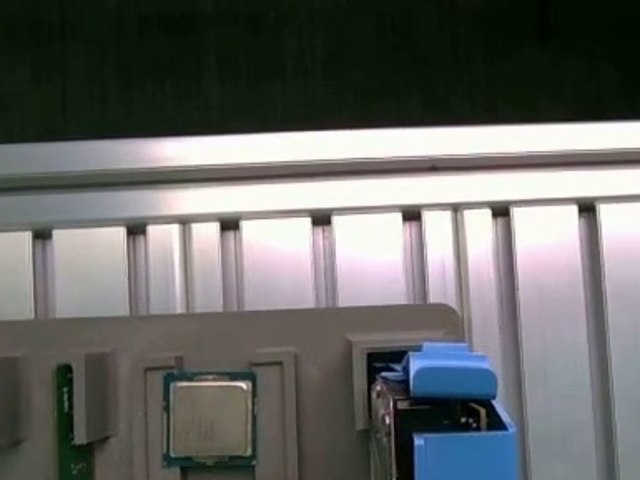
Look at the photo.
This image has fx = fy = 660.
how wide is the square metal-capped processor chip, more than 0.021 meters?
Yes
